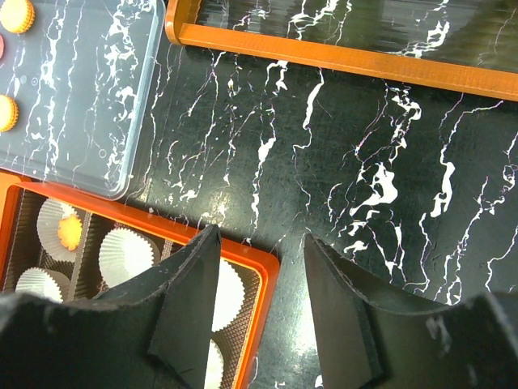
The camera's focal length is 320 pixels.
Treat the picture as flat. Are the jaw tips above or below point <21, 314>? above
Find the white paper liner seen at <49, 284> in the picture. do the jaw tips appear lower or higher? higher
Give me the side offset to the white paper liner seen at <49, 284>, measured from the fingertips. 250 millimetres left
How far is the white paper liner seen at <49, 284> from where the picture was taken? 372 millimetres
